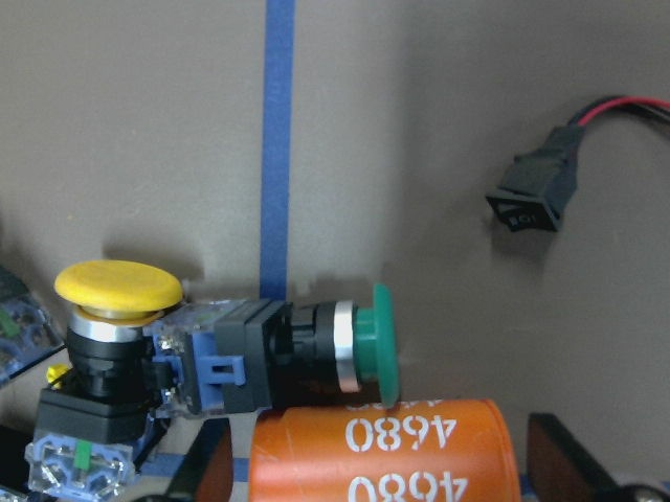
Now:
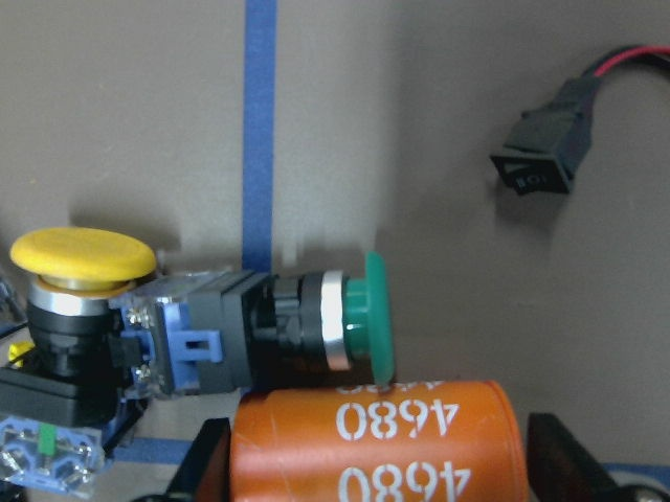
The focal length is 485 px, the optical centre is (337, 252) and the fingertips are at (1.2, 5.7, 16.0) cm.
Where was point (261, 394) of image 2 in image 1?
[277, 412]
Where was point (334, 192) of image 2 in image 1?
[344, 228]
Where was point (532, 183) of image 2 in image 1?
[523, 222]
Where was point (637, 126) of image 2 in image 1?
[619, 168]
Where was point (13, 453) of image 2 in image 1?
[51, 467]
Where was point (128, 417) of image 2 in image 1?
[154, 434]
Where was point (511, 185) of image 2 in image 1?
[505, 222]
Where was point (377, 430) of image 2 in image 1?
[382, 443]
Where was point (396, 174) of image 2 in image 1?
[400, 211]
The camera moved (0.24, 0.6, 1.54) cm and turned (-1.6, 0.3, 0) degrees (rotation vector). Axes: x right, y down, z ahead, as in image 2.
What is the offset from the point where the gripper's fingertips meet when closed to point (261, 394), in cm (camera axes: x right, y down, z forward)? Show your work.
In image 1: (277, 412)
Lens distortion: small
Without the rotation = (277, 412) rotated by (1.6, -0.3, 0) degrees = (275, 397)
Shift in x = 275 - 261 = 14 px
Pixels from centre = 275 - 337 = -62 px
Depth = (focal length * move right - pixels from centre * move ahead) / shift = (485 * 0.24 - (-62) * 1.54) / 14 = (116.4 - (-95.48)) / 14 = 211.88 / 14 = 15.1 cm
Right of the camera = (x - centre x) * depth / focal length = (261 - 337) * 15.1 / 485 = -2.4 cm
Down from the camera = (y - centre y) * depth / focal length = (394 - 252) * 15.1 / 485 = 4.4 cm
From the fingertips = (right, down, depth) - fingertips = (-2.4, 4.4, 15.1) - (1.2, 5.7, 16.0) = (-3.6, -1.3, -0.9) cm
Between the fingers? maybe
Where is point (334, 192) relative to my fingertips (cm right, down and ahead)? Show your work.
In image 1: (344, 228)
Lens distortion: small
Without the rotation = (344, 228) rotated by (1.6, -0.3, 0) degrees = (341, 214)
Shift in y = 214 - 192 = 22 px
Pixels from centre = 214 - 252 = -38 px
Depth = (focal length * move down - pixels from centre * move ahead) / shift = (485 * 0.6 - (-38) * 1.54) / 22 = (291 - (-58.52)) / 22 = 349.52 / 22 = 15.9 cm
Right of the camera = (x - centre x) * depth / focal length = (334 - 337) * 15.9 / 485 = -0.1 cm
Down from the camera = (y - centre y) * depth / focal length = (192 - 252) * 15.9 / 485 = -2.0 cm
From the fingertips = (right, down, depth) - fingertips = (-0.1, -2.0, 15.9) - (1.2, 5.7, 16.0) = (-1.3, -7.7, -0.1) cm
Between the fingers? no
